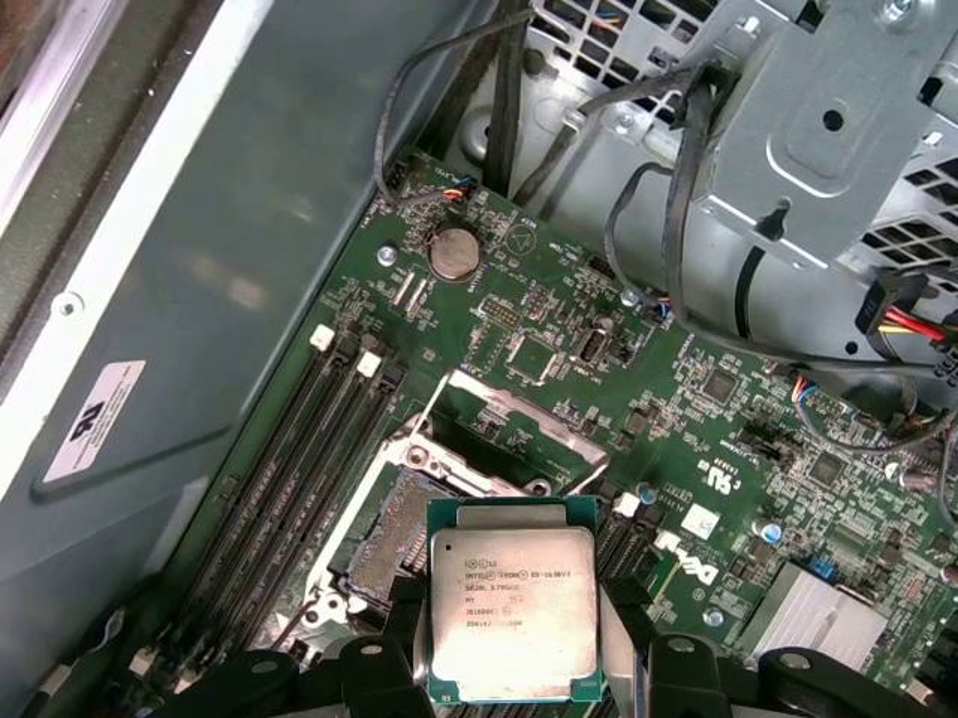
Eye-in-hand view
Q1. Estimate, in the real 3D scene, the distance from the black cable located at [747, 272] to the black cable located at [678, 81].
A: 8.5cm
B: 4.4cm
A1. A

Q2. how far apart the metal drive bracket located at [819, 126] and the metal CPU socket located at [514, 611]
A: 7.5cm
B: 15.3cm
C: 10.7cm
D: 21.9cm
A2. B

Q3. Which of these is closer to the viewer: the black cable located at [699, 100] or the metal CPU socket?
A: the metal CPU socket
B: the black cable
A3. A

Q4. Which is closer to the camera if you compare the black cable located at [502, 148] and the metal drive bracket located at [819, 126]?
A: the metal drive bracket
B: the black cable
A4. A

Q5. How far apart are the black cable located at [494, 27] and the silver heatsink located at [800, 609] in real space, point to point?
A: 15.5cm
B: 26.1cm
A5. B

